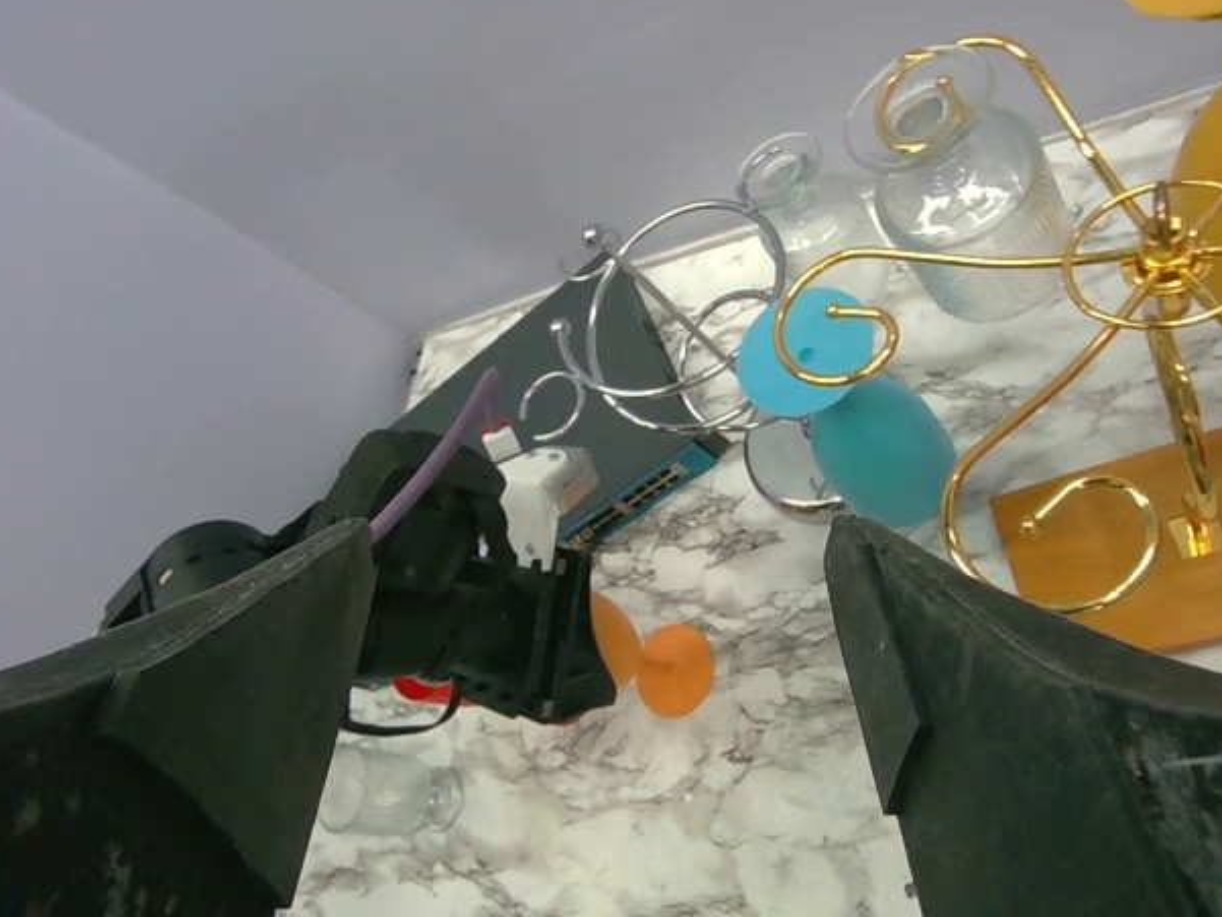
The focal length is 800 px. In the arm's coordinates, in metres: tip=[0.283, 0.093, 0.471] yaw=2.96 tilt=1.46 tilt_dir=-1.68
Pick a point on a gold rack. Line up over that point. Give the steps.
Gold rack: at (1164, 267)
Where the gripper would land: (1064, 805)
Gap right in the picture ≈ 0.117 m
Gap up in the picture ≈ 0.110 m
Picture right, in the arm's axes = (cos(yaw), sin(yaw)) = (cos(2.96), sin(2.96)) = (-0.984, 0.181)
Picture up, in the arm's axes = (-sin(yaw), cos(yaw)) = (-0.181, -0.984)
Move = gap right × picture right + gap up × picture up = 0.117 × (-0.984, 0.181) + 0.110 × (-0.181, -0.984) = (-0.135, -0.087) m
Goal = tip + move = (0.283, 0.093) + (-0.135, -0.087) = (0.148, 0.006) m
Distance to move = √((-0.135)² + (-0.087)²) = 0.161 m
Already lined up (within 0.02 m)? 0.161 ≥ 0.02, so no
